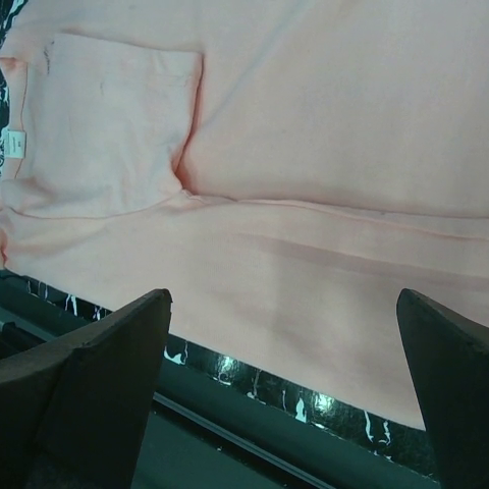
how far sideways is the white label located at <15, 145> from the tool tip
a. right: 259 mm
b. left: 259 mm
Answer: b
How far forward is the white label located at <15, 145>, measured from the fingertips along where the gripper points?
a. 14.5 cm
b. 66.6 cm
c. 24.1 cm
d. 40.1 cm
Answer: c
